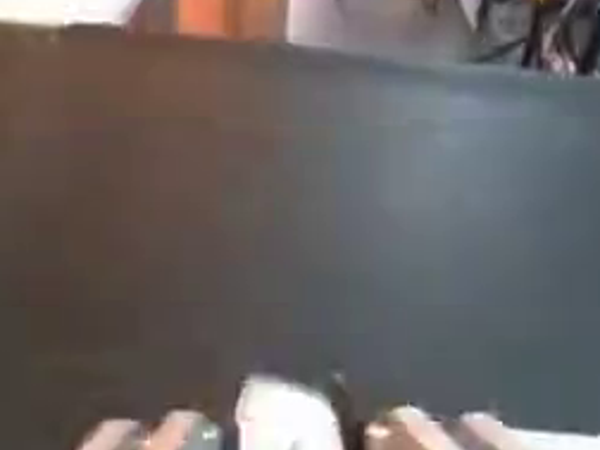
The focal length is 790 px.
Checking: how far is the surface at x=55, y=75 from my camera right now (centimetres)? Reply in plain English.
From the viewpoint of this photo, the surface at x=55, y=75 is 48.0 cm away.
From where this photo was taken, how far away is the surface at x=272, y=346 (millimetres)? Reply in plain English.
From the lens, the surface at x=272, y=346 is about 294 mm away.
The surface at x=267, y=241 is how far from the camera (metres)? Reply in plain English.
The z-distance from the camera to the surface at x=267, y=241 is 0.350 m.
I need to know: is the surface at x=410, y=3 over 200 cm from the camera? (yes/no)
Yes.
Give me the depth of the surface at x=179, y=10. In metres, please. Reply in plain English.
The surface at x=179, y=10 lies at roughly 1.164 m from the camera.
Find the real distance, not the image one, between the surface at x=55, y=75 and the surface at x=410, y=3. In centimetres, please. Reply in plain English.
Straight-line distance, the surface at x=55, y=75 to the surface at x=410, y=3: 318.3 cm.
